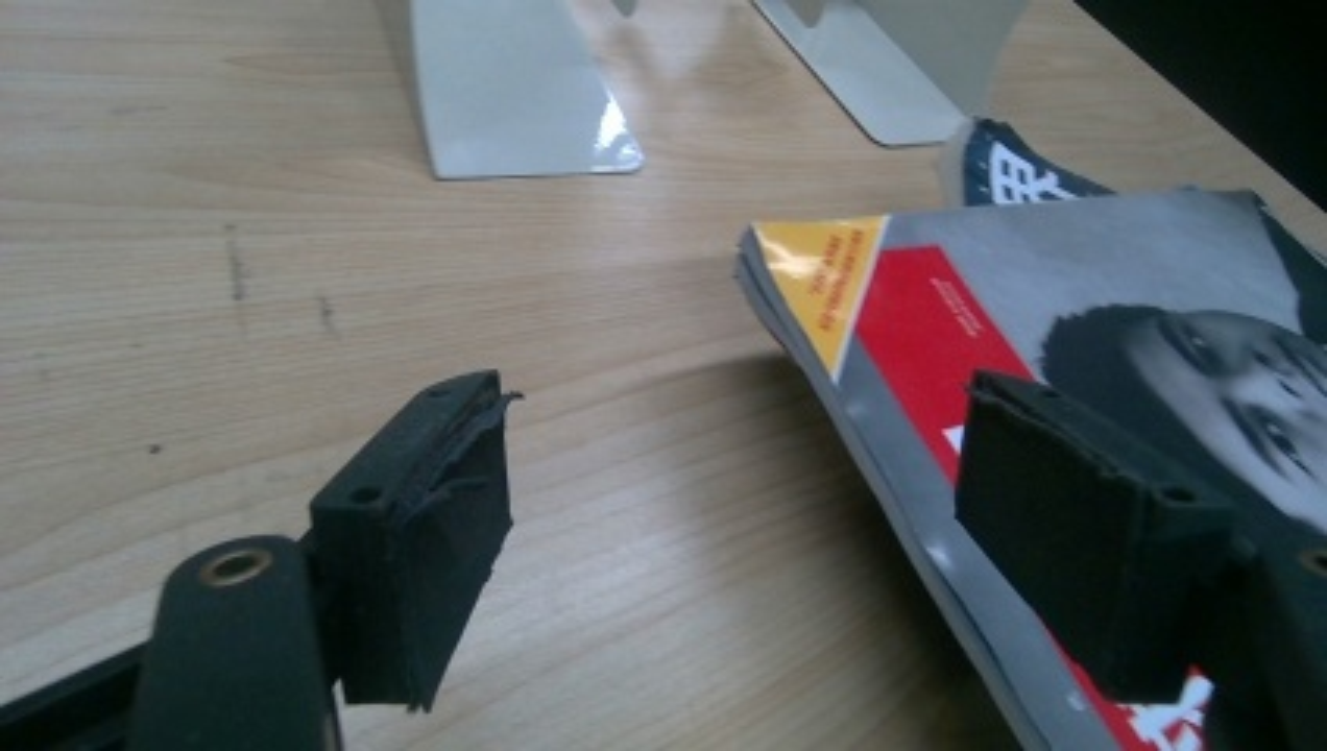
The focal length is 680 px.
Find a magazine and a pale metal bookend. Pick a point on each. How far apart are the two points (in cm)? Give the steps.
Magazine: pixel (1131, 298), depth ≈ 22.6 cm
Pale metal bookend: pixel (524, 117), depth ≈ 26.9 cm
Offset across the image ≈ 22.5 cm
Depth offset = 26.9 − 22.6 = 4.3 cm
Distance = √(offset across the image² + depth offset²) = √(22.5² + 4.3²) = 22.9 cm
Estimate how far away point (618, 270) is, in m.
0.241
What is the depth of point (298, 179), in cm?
22.0
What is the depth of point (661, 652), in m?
0.172
